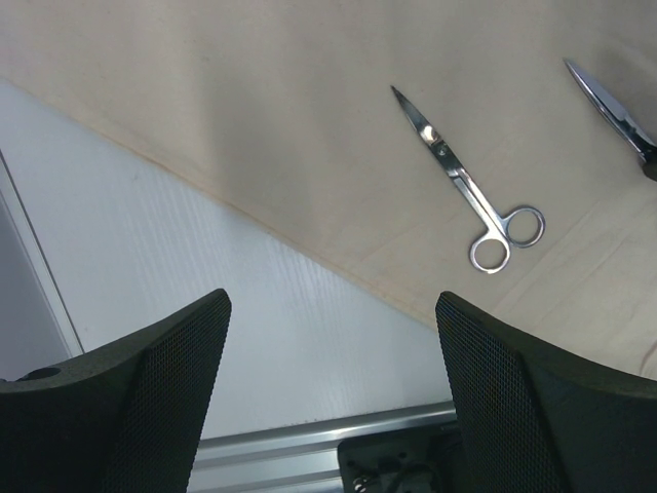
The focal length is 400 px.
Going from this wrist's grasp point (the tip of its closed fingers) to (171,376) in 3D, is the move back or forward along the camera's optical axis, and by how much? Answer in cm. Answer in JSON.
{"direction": "back", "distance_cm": 5.0}

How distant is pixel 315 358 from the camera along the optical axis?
0.28 meters

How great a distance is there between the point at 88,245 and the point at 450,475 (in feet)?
0.94

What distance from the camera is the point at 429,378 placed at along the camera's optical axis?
288 millimetres

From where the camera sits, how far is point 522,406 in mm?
83

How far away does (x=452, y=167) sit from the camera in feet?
0.79

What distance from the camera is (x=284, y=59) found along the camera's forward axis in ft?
0.71

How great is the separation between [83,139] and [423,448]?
0.32 m

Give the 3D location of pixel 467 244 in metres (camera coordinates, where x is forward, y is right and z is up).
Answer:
(0.256, 0.085, 0.003)

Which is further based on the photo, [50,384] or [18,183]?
[18,183]

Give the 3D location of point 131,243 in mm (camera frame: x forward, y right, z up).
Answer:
(250, -128, 3)

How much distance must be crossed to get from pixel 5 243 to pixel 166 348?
22.6 cm

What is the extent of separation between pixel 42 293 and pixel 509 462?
0.29 m

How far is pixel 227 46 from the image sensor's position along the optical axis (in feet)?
0.71

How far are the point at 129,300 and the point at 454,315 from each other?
21.9cm

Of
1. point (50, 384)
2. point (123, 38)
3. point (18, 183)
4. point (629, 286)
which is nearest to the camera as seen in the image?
point (50, 384)

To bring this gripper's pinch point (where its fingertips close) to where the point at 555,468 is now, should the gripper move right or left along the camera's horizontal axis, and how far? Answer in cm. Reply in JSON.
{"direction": "right", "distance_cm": 4.1}

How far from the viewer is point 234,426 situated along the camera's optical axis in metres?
0.30

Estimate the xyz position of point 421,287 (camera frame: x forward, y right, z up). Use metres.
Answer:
(0.264, 0.057, -0.025)

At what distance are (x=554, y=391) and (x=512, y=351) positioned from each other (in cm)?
2.0

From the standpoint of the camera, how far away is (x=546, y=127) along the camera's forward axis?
0.23 metres

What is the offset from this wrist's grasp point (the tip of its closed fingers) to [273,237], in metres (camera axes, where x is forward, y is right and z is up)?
(0.102, -0.037, 0.028)

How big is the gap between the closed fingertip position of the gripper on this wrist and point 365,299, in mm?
120

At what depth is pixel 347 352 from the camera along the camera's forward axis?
0.28 meters

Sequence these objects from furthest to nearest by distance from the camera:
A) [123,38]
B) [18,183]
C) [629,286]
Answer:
[629,286] → [18,183] → [123,38]

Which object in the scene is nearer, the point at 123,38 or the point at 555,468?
the point at 555,468

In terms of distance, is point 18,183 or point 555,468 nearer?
point 555,468
